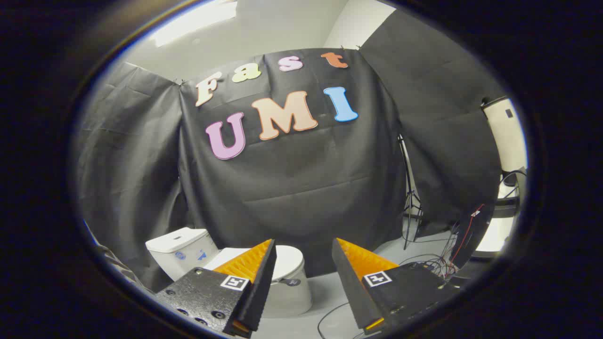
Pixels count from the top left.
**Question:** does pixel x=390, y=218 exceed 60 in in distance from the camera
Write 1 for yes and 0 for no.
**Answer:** 0

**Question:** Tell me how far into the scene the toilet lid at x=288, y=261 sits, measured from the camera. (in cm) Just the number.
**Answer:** 42.0

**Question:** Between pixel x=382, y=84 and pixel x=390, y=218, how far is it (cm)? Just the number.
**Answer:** 107.4

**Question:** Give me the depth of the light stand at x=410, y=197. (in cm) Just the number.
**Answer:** 83.4

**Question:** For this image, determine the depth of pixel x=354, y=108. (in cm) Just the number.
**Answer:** 81.0

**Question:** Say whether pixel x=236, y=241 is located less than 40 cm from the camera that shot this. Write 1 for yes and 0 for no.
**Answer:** 0

